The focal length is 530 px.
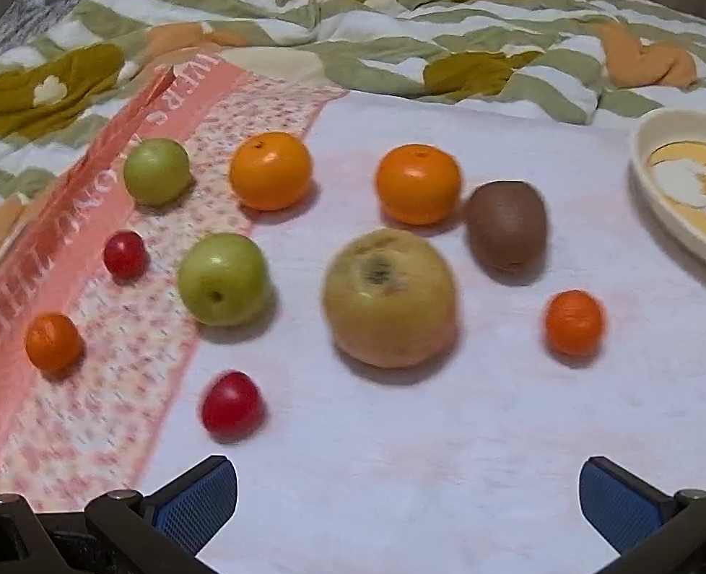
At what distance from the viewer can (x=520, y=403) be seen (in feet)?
0.882

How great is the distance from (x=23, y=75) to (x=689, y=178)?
1.115 meters

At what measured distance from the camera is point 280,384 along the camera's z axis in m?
0.290

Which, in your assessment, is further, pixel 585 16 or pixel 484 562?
pixel 585 16

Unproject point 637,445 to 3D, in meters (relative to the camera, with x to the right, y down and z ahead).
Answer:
(0.147, 0.081, 0.244)

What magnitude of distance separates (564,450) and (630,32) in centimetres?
94.9

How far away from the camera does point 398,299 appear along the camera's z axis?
0.252 meters

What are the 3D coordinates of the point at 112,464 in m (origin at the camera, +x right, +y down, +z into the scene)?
(-0.134, 0.094, 0.265)

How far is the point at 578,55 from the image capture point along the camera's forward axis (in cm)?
78.1

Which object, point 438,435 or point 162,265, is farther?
point 162,265

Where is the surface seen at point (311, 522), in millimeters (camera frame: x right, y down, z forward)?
(-21, 111, 239)

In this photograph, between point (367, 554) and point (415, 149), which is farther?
point (415, 149)

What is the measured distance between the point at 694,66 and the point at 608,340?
848 millimetres

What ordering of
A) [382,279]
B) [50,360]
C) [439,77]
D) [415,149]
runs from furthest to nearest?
[439,77] → [415,149] → [50,360] → [382,279]

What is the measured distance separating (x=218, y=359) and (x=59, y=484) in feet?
0.399

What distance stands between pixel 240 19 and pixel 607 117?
70.4cm

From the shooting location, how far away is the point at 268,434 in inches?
10.67

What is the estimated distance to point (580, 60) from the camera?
0.774 m

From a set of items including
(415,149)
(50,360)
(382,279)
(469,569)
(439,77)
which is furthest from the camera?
(439,77)

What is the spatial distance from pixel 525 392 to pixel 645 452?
7.3 centimetres

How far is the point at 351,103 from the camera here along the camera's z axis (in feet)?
1.518

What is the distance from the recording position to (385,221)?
1.186 feet

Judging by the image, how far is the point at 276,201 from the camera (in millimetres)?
360
